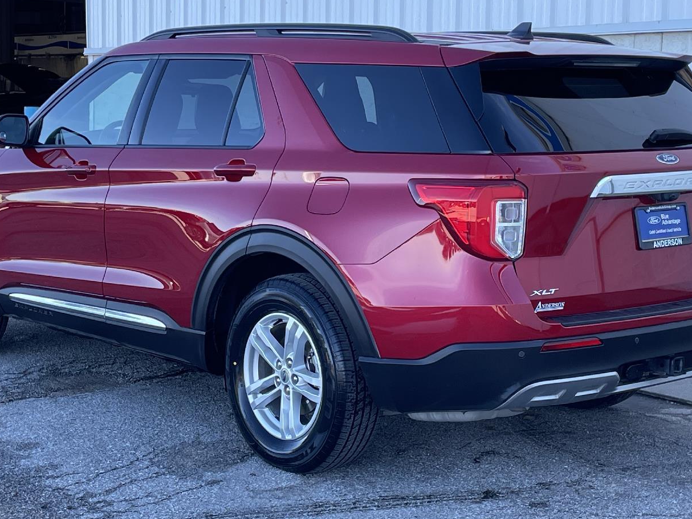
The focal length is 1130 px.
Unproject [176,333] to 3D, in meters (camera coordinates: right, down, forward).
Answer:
(-0.74, 0.33, 4.97)

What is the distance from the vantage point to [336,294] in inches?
165

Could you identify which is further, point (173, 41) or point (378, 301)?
point (173, 41)

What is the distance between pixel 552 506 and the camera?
13.9 ft

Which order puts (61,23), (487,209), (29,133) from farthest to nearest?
(61,23), (29,133), (487,209)

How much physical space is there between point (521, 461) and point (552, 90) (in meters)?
1.58

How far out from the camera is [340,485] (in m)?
4.47

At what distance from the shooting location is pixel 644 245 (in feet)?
13.6

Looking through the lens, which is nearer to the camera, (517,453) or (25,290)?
(517,453)

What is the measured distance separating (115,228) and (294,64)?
1248 mm

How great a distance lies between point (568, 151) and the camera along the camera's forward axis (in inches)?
159

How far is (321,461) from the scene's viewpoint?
4.42 meters

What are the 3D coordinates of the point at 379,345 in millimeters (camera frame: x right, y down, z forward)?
(123, 311, 4094)

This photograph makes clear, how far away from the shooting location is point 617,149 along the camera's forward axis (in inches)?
164

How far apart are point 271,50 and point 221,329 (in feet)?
4.01

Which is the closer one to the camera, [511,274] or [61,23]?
[511,274]

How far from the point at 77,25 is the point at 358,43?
20.6 m

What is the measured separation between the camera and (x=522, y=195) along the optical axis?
152 inches

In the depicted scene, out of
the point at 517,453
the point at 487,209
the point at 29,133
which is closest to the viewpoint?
the point at 487,209

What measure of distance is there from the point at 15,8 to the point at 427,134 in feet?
67.4

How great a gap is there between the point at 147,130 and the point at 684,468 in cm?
280

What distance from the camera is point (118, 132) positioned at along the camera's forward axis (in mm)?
5370

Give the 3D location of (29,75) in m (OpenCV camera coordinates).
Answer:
(-5.68, -3.31, 20.17)
